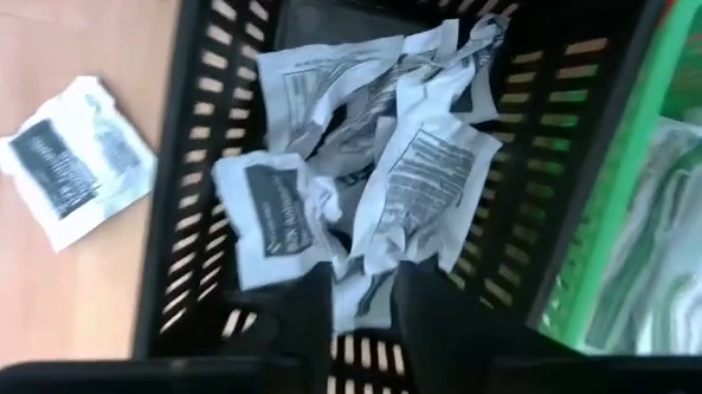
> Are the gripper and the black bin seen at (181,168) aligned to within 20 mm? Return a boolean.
False
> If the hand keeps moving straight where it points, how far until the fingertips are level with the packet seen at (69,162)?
50 mm.
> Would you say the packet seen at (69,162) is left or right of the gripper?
Left.
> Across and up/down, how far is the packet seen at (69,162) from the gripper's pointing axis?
Left: 111 mm, up: 21 mm.
